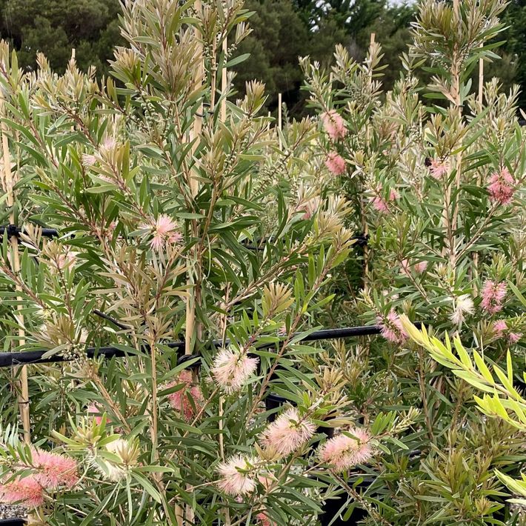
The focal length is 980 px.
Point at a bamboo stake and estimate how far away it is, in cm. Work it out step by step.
Position in the image: (362, 199)
Endpoints: (364, 284), (371, 32)
Size in pixels = √((371 - 364)² + (284 - 32)²) = 252 px
Physical size ≈ 72.5 cm
Distance = focal length × physical size / size in pixels = 980 × 72.5 / 252 = 281.9 cm
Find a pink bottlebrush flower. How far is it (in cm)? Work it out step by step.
Position in the image: (287, 432)
Endpoints: (263, 444), (311, 421)
Size in pixels = √((311 - 263)² + (444 - 421)²) = 53 px
Physical size ≈ 9.1 cm
Distance = focal length × physical size / size in pixels = 980 × 9.1 / 53 = 168.3 cm
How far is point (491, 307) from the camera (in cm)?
211.4
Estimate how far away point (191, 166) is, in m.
1.701
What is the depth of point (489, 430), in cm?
200.1
